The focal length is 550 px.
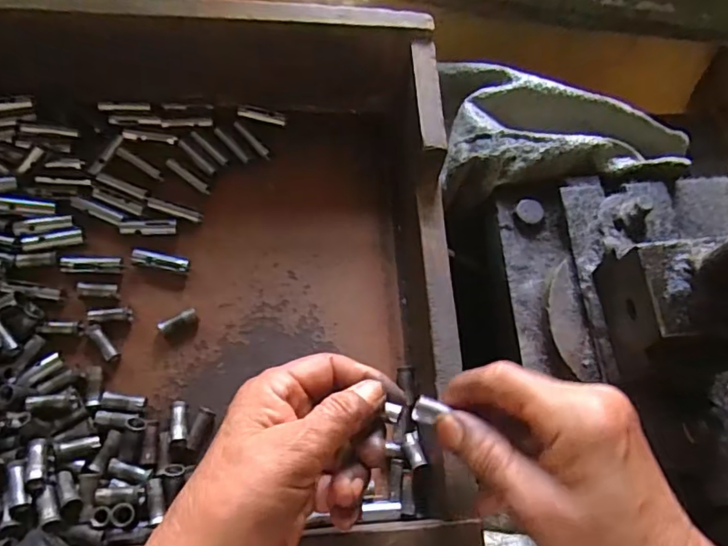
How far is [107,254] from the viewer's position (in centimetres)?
36.6

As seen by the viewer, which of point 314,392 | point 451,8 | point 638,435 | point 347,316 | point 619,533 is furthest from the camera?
point 451,8

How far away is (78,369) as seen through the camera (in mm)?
342

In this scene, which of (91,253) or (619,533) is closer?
(619,533)

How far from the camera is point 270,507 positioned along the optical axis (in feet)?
0.730

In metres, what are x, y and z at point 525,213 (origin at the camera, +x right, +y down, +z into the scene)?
(0.112, -0.041, 0.381)

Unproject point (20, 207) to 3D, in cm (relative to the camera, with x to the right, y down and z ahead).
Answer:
(-22.6, -4.3, 36.3)

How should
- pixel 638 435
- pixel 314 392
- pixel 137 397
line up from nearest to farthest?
pixel 638 435
pixel 314 392
pixel 137 397

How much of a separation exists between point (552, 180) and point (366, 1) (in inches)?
10.64

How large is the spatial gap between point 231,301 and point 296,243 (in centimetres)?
6.2

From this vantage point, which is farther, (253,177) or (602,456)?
(253,177)

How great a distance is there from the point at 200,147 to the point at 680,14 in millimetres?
437

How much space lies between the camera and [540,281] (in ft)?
1.201

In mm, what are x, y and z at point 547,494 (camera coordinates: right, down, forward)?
(74, 89, 221)

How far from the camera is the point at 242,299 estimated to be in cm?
37.6

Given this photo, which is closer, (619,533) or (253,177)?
(619,533)

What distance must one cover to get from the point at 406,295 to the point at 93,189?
0.229 meters

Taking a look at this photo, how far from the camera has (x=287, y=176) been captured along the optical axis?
0.412 m

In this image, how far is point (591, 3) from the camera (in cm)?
49.8

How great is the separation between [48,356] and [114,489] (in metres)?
0.092

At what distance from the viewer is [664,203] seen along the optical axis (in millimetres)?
369

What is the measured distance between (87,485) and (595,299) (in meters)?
0.317

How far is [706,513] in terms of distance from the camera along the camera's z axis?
0.307 meters
